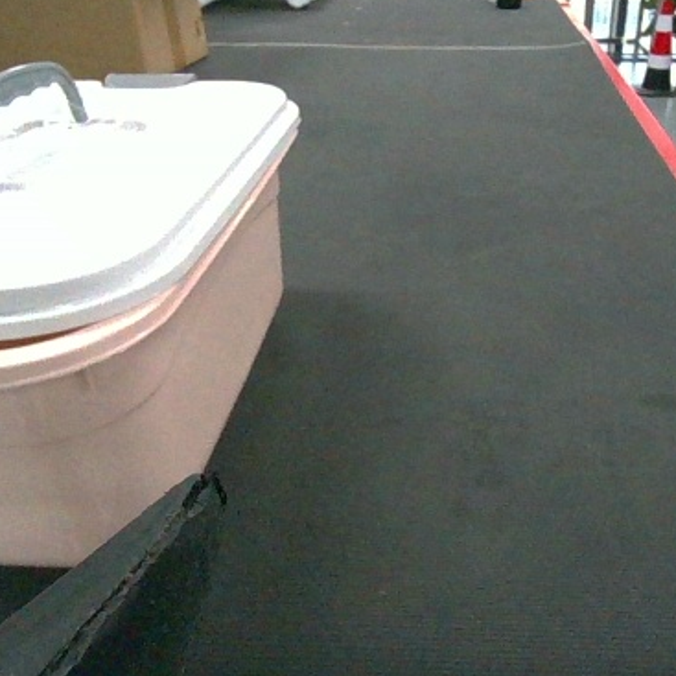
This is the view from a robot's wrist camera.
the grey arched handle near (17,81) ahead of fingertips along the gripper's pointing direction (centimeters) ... 31.8
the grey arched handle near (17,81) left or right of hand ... left
